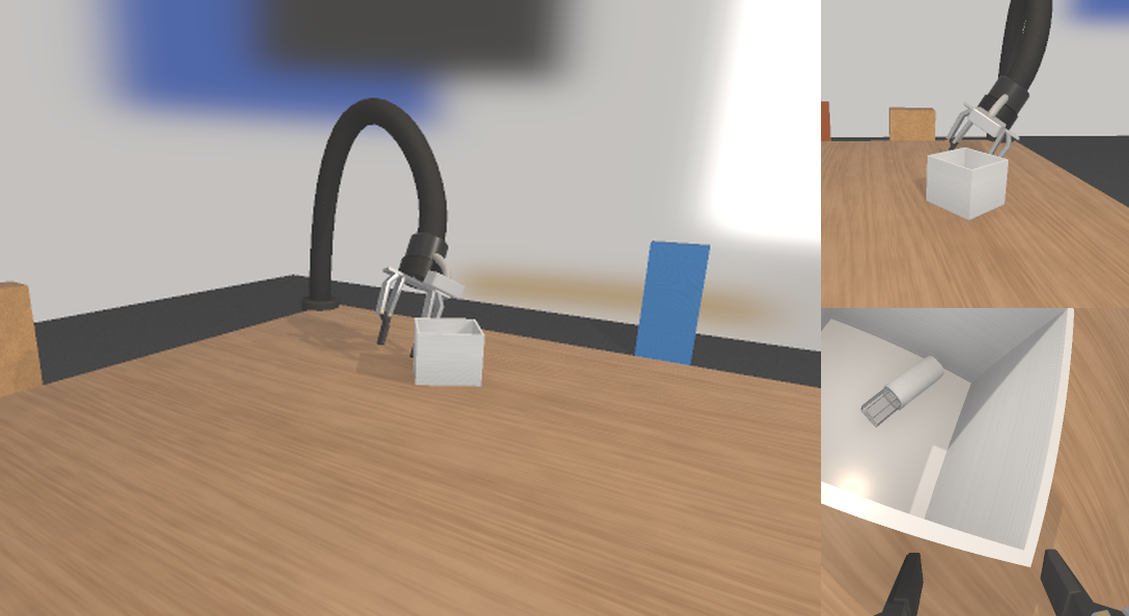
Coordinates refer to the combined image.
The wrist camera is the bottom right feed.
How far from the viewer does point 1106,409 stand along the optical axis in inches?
8.85

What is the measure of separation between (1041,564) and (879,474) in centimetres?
12.0

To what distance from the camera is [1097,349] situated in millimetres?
240

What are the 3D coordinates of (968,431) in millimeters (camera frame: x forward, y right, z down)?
(115, -3, -14)

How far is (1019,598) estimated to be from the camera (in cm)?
14.5

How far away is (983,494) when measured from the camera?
7.9cm

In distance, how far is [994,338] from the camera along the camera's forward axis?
0.351 feet

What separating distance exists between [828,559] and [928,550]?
0.052 meters

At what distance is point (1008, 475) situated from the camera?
0.233 ft

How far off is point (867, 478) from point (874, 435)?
2.2 centimetres

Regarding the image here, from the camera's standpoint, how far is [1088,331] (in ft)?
0.786

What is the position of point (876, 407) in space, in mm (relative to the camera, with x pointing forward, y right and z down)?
(105, -44, -26)

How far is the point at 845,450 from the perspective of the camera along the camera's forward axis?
0.107 m

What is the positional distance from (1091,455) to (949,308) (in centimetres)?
16.3
